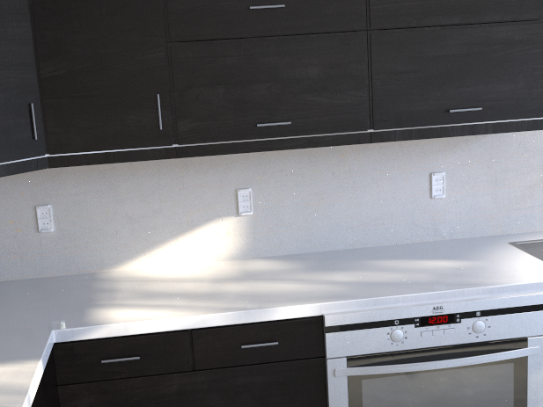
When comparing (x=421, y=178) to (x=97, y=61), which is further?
(x=421, y=178)

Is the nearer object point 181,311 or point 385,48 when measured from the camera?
point 181,311

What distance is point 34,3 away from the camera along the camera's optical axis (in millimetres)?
2643

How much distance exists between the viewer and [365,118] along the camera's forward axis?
2880 millimetres

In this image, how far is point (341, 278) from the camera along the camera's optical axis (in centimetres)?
290

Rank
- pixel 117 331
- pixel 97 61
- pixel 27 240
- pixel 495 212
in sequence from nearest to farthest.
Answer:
pixel 117 331, pixel 97 61, pixel 27 240, pixel 495 212

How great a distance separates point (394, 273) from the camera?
2.91 meters

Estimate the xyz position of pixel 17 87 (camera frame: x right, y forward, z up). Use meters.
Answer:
(-0.86, 2.62, 0.39)

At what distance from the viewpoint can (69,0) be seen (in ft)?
8.72

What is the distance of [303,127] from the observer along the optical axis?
285 cm

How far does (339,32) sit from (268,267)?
0.95 m

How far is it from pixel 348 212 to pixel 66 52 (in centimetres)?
132

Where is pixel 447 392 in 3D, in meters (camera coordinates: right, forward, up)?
(0.61, 2.73, -0.66)

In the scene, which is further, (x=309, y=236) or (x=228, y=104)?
(x=309, y=236)

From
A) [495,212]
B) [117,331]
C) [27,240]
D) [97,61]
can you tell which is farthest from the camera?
[495,212]

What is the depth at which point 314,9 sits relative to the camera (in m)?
2.78

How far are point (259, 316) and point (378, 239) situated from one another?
905 mm

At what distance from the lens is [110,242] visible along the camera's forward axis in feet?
10.4

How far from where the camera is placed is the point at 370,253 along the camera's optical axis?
3218 millimetres

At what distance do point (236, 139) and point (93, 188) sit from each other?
673 mm

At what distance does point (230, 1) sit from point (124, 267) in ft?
3.83

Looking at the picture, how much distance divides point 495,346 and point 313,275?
0.70m

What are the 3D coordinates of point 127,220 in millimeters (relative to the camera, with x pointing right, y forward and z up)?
(-586, 3154, -68)
